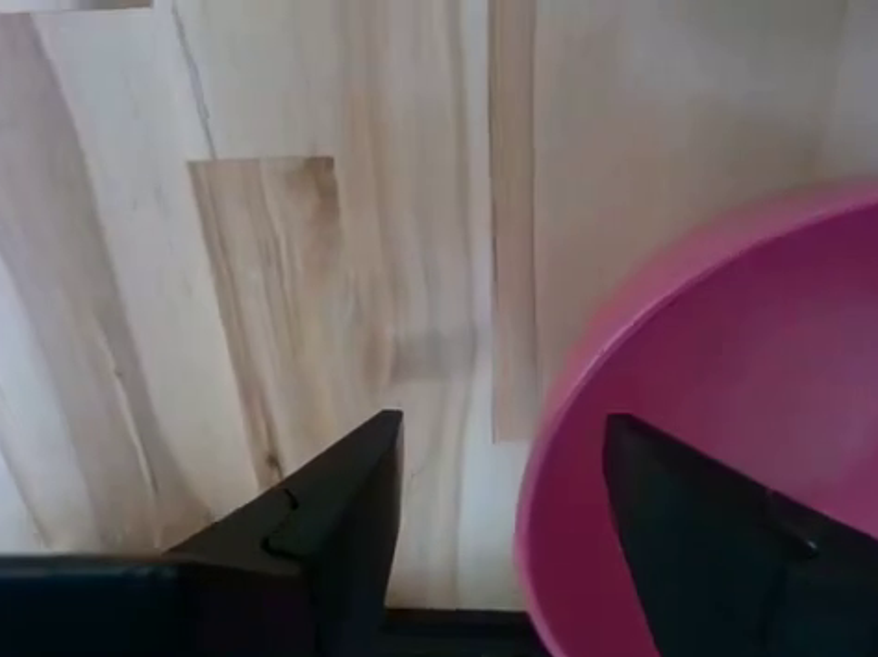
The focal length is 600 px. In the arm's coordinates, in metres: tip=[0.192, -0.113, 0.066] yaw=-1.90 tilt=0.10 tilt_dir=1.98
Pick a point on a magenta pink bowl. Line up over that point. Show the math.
Magenta pink bowl: at (823, 339)
Spot straight below the gripper: (513, 287)
Offset right in the image ≈ 0.087 m
Offset up in the image ≈ -0.006 m
Image right, in the arm's axes = (cos(yaw), sin(yaw)) = (cos(-1.90), sin(-1.90)) = (-0.323, -0.946)
Image up, in the arm's axes = (-sin(yaw), cos(yaw)) = (0.946, -0.323)
Move = offset right * image right + offset up * image up = 0.087 * (-0.323, -0.946) + (-0.006) * (0.946, -0.323) = (-0.034, -0.080) m
Target = tip + move = (0.192, -0.113) + (-0.034, -0.080) = (0.158, -0.193) m
Distance to move = sqrt((-0.034)^2 + (-0.080)^2) = 0.087 m
Lined up to begin with (within 0.02 m)? 0.087 >= 0.02, so no
